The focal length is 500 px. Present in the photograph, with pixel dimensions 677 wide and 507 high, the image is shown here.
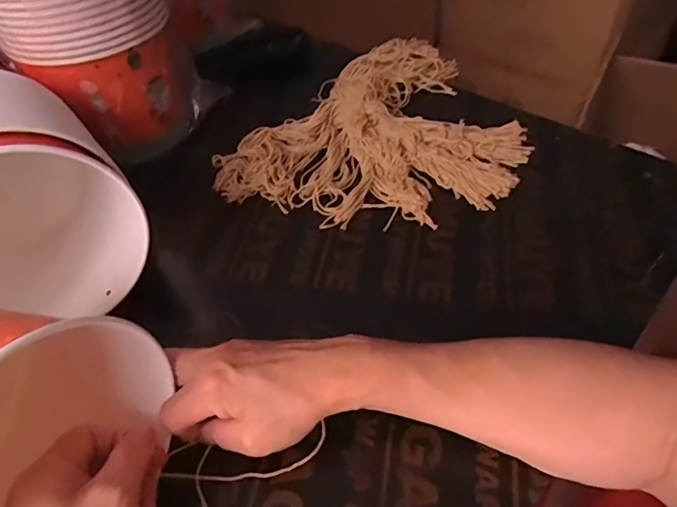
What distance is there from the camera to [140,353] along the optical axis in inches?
12.11

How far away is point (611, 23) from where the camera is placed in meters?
0.982

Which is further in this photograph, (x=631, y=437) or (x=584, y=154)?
(x=584, y=154)

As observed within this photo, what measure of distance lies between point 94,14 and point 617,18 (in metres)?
0.955

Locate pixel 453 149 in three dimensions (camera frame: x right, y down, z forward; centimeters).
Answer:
(12.2, -11.2, 53.2)

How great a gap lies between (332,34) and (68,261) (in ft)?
4.180

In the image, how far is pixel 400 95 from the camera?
24.67 inches

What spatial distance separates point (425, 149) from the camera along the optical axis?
52.9 centimetres

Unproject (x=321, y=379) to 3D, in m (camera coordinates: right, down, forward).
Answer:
(-0.011, 0.076, 0.302)

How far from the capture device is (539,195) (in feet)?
1.609

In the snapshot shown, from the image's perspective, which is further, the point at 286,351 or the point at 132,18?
the point at 132,18

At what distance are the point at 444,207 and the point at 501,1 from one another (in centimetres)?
97.5

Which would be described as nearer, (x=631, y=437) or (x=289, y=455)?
(x=631, y=437)

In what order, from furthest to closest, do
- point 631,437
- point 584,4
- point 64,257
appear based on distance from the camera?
point 584,4 > point 64,257 > point 631,437

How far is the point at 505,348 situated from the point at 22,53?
1.630 feet

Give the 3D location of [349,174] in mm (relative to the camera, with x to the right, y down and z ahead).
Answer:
(12, -85, 534)

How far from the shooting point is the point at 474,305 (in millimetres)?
417

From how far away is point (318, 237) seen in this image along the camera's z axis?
480 mm

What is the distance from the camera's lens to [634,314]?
0.402m

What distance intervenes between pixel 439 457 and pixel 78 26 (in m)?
0.485

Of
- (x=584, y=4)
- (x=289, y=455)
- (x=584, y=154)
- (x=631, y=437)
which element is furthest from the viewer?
(x=584, y=4)

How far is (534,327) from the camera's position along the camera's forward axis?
39.6 centimetres

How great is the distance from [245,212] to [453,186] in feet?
0.698
